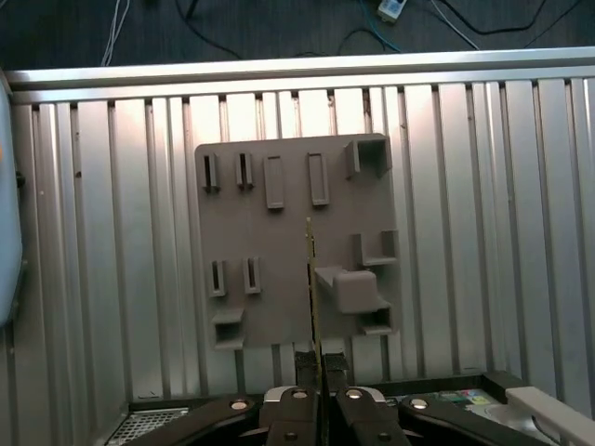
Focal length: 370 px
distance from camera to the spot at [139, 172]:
0.395 metres
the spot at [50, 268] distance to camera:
0.386 metres
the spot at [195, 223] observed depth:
0.396 metres
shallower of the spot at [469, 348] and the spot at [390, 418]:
the spot at [390, 418]
